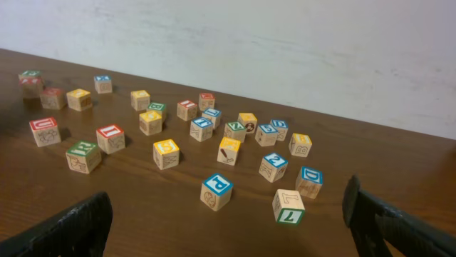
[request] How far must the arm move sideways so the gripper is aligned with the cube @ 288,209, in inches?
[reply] 3 in right, approximately.
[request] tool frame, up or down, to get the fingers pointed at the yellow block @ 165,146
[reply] It's down.
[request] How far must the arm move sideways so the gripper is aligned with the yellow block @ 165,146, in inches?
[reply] 4 in left, approximately.
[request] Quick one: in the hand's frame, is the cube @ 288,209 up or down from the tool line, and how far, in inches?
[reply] You'd move 5 in down.
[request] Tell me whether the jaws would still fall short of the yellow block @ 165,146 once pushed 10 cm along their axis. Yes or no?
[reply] Yes
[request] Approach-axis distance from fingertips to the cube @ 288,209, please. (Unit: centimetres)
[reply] That'd be 14 cm.
